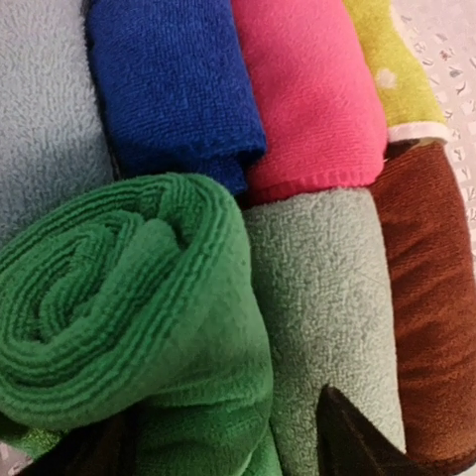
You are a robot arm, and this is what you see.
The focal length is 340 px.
1. Which way should the gripper drift, left or right, to steer clear of the pale grey roll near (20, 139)?
(A) right
(B) left
(A) right
2. In the camera view, which side of the pale grey roll, right or left, faces away from the gripper?
(A) left
(B) right
(A) left
3. If the left half of the photo were blacked out, could you still see the part of the green towel near (119, 304)?
(A) yes
(B) no
(B) no
